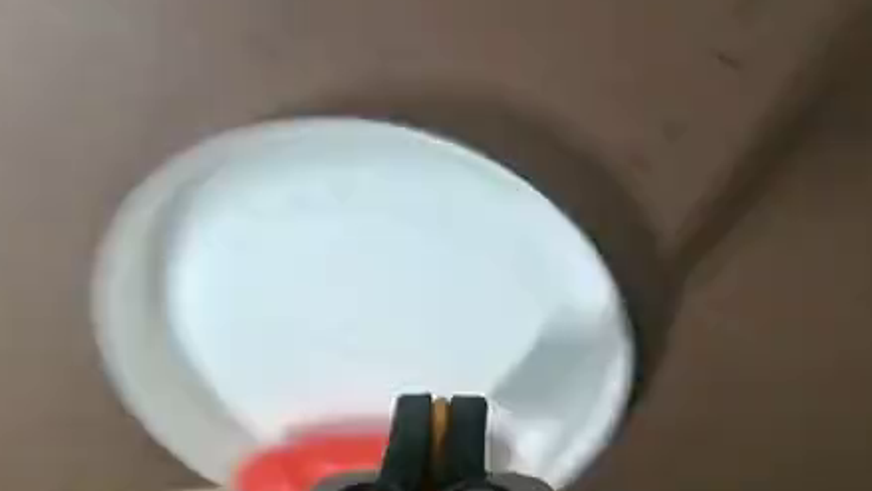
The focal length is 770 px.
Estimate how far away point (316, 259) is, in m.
0.271
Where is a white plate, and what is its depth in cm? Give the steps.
Position in the image: (310, 269)
Endpoints: (94, 298), (622, 305)
Apparent size = √((622 - 94)² + (305 - 298)²) = 528 px
Physical size ≈ 18.0 cm
Depth = focal length · physical size / apparent size = 770 · 18.0 / 528 = 26.2 cm
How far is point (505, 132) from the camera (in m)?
0.247
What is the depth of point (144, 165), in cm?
26.2
